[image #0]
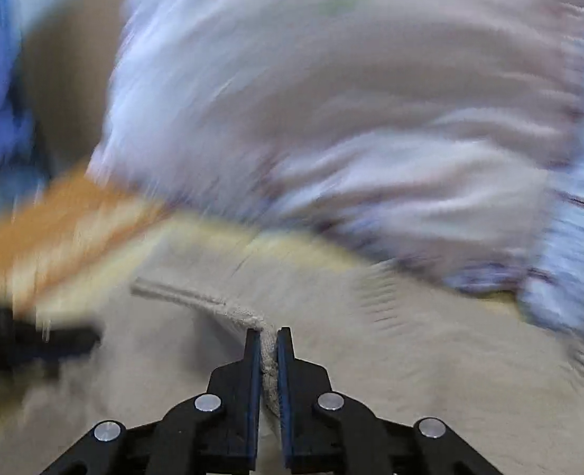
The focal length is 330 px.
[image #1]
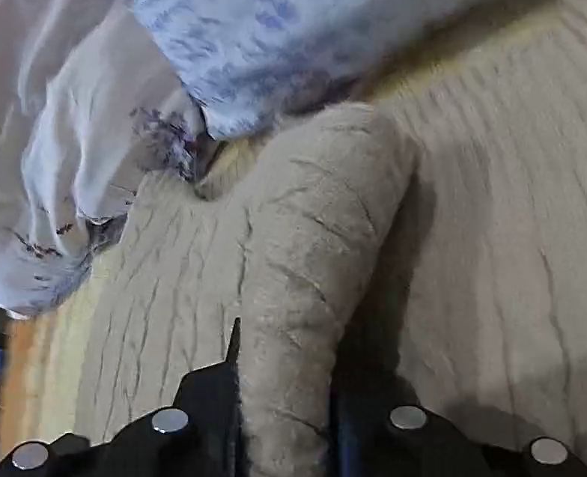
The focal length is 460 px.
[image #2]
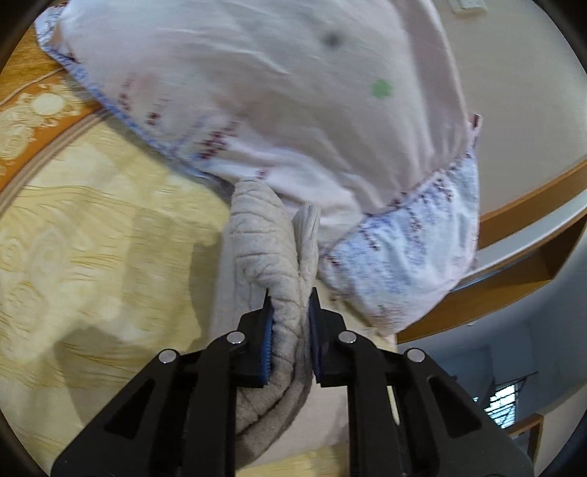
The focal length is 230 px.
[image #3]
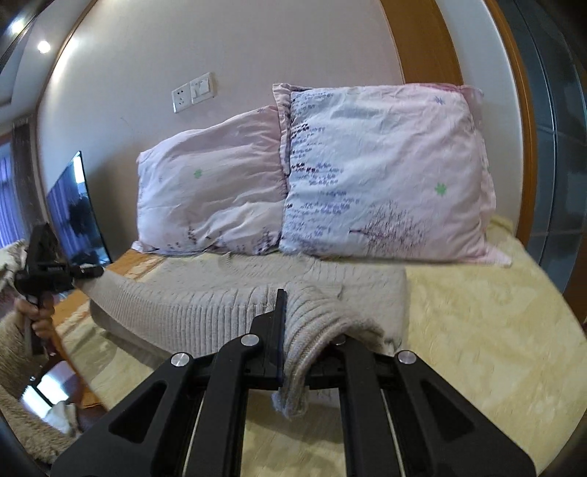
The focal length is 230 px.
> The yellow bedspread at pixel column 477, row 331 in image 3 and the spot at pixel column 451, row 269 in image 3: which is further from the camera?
spot at pixel column 451, row 269 in image 3
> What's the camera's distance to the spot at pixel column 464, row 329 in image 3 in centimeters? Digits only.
20.6
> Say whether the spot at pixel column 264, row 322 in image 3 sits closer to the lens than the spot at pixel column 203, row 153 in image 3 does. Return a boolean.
True
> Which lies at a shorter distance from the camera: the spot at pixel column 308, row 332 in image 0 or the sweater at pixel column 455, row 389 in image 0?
sweater at pixel column 455, row 389 in image 0
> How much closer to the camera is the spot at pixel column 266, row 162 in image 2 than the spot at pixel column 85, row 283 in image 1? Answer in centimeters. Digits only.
21.2
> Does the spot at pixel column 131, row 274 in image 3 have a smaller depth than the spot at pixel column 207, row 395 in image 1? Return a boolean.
False
